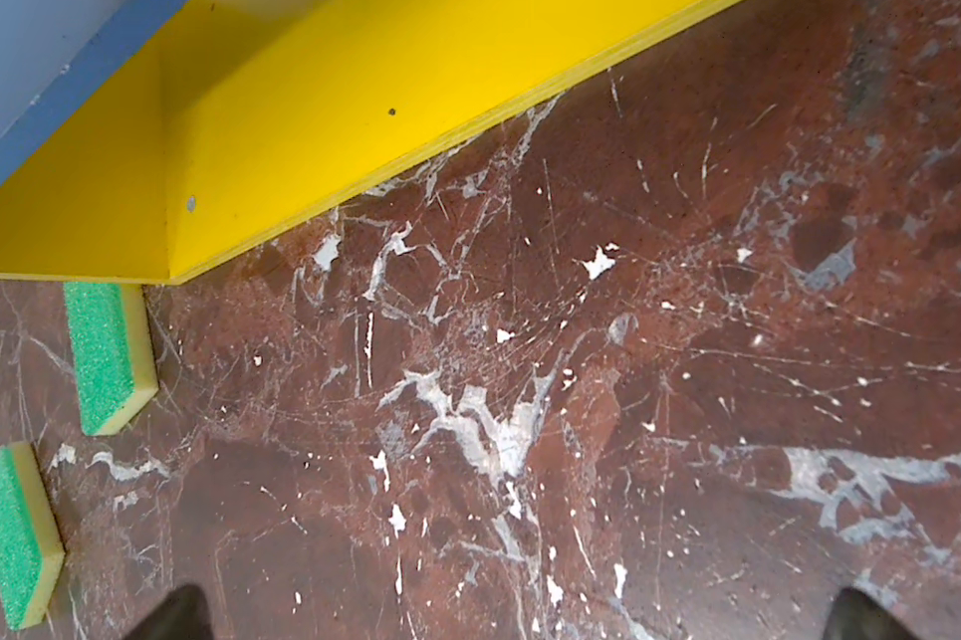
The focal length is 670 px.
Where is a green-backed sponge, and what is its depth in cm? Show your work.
Position in the image: (19, 524)
Endpoints: (0, 451), (43, 618)
Span in the image = √((43 - 0)² + (618 - 451)²) = 172 px
Real span ≈ 12.8 cm
Distance from the camera = focal length · real span / span in the image = 670 · 12.8 / 172 = 49.9 cm
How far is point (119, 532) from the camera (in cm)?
45.1
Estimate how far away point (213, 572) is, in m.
0.38
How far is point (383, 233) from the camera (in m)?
0.31
